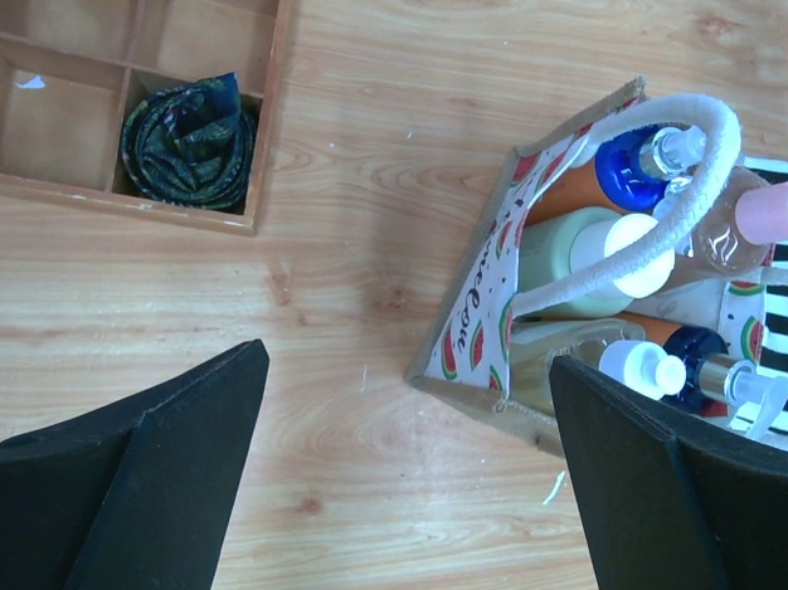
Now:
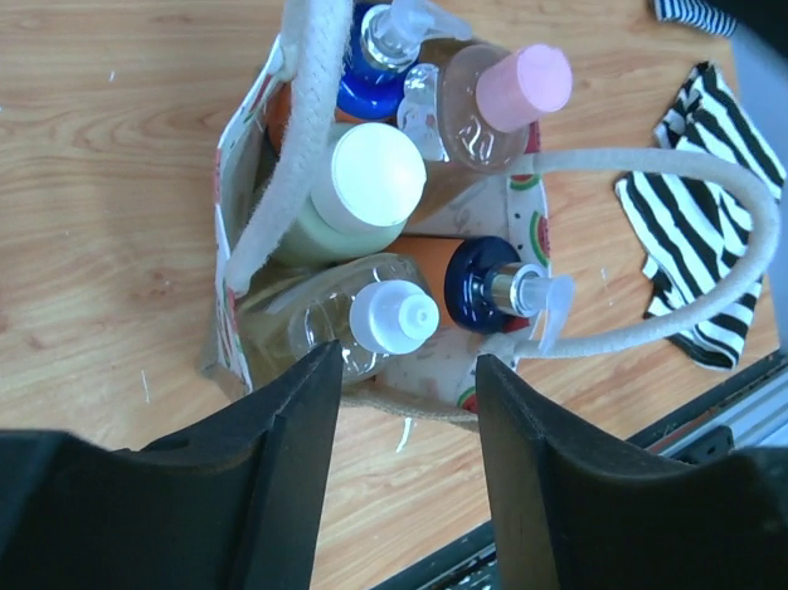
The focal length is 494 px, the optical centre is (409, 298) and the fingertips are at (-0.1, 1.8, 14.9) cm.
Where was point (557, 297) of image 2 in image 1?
[773, 394]
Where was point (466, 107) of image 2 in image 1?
[723, 217]
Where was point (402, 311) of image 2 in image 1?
[660, 366]
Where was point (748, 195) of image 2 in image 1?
out of view
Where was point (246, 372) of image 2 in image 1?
[505, 383]
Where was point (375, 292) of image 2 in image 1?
[633, 347]
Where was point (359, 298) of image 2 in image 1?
[612, 349]
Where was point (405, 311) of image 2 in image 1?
[664, 367]
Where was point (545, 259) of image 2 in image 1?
[754, 360]
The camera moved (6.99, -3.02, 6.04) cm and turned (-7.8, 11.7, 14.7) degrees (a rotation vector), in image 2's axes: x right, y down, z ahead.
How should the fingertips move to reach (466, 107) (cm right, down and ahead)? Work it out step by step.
Match in image 1: (723, 217)
Lens distortion: small
With the camera's turn undone = (723, 217) rotated by (7.8, -11.7, -14.7) degrees = (570, 96)
Parallax in x = 570 − 466 = 104 px
Pixels from centre = 570 − 409 = 161 px
Depth = (focal length × move right − pixels from centre × move ahead) / parallax = (494 × 6.99 − 161 × 6.04) / 104 = (3453.06 − 972.44) / 104 = 2480.62 / 104 = 23.9 cm
Right of the camera = (x − centre x) × depth / focal length = (466 − 409) × 23.9 / 494 = 2.8 cm
Down from the camera = (y − centre y) × depth / focal length = (107 − 298) × 23.9 / 494 = -9.2 cm
From the fingertips = (right, down, depth) − fingertips = (2.8, -9.2, 23.9) − (-0.1, 1.8, 14.9) = (2.9, -11.0, 9.0) cm
If I closed now, would that point be between the fingertips? no
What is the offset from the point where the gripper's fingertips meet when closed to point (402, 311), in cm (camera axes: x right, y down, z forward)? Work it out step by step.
Match in image 1: (660, 366)
Lens distortion: small
With the camera's turn undone = (660, 366) rotated by (7.8, -11.7, -14.7) degrees = (544, 248)
Parallax in x = 544 − 402 = 142 px
Pixels from centre = 544 − 409 = 135 px
Depth = (focal length × move right − pixels from centre × move ahead) / parallax = (494 × 6.99 − 135 × 6.04) / 142 = (3453.06 − 815.4) / 142 = 2637.66 / 142 = 18.6 cm
Right of the camera = (x − centre x) × depth / focal length = (402 − 409) × 18.6 / 494 = -0.3 cm
Down from the camera = (y − centre y) × depth / focal length = (311 − 298) × 18.6 / 494 = 0.5 cm
From the fingertips = (right, down, depth) − fingertips = (-0.3, 0.5, 18.6) − (-0.1, 1.8, 14.9) = (-0.2, -1.3, 3.7) cm
If I closed now, would that point be between the fingertips? no
